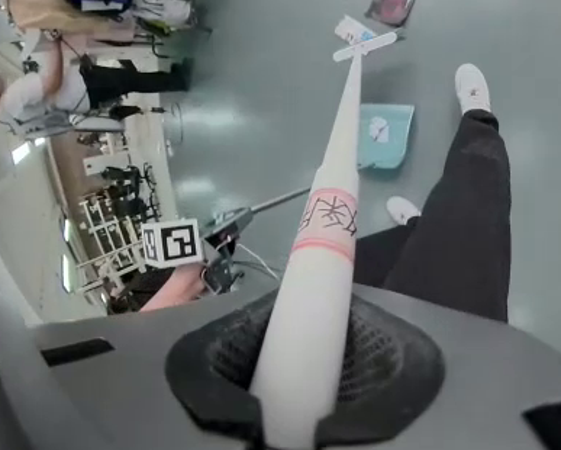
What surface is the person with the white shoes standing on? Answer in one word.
Floor
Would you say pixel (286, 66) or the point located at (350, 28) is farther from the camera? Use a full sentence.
Of pixel (286, 66) and the point located at (350, 28), the camera is farther from pixel (286, 66).
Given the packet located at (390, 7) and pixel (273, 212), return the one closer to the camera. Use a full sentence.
Of the packet located at (390, 7) and pixel (273, 212), nearest the camera position is the packet located at (390, 7).
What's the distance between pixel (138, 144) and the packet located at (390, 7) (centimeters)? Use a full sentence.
The actual distance between pixel (138, 144) and the packet located at (390, 7) is close to 614.1 cm.
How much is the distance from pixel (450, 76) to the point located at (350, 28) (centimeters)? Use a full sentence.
The direct distance between pixel (450, 76) and the point located at (350, 28) works out to 48.7 cm.
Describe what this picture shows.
A gripper's camera looks down along a long white pole towards a floor with a teal dustpan and some litter, with people and equipment in the background.
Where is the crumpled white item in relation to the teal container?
The crumpled white item is in the teal container.
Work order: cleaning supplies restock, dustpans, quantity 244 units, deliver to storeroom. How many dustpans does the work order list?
244 units
